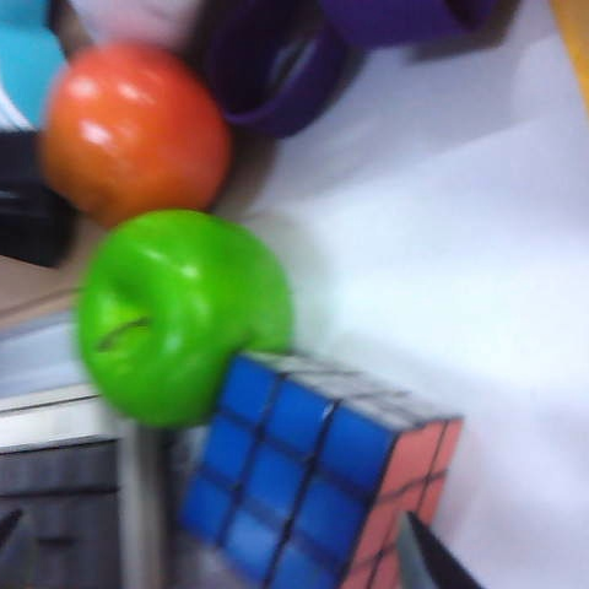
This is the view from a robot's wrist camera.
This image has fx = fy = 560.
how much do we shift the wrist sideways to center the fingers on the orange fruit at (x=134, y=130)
left 0.040 m
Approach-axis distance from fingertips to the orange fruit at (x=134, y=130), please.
0.143 m
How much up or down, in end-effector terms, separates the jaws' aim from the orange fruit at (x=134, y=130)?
up 0.033 m
